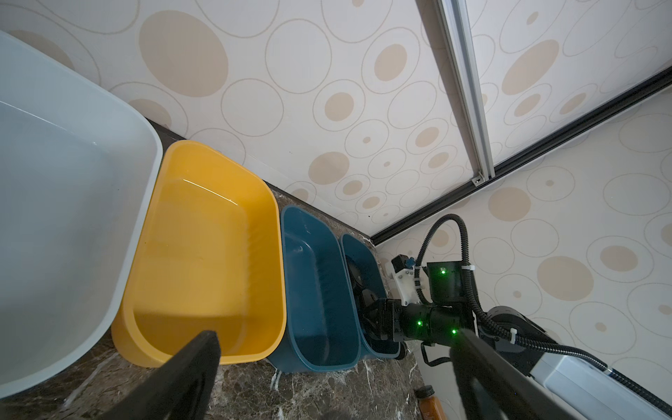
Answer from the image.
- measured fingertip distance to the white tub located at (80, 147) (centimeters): 32.9
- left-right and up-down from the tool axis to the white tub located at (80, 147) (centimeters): 26.8 left; 3.1 up
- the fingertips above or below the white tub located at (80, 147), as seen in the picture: below
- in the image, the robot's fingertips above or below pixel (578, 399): above
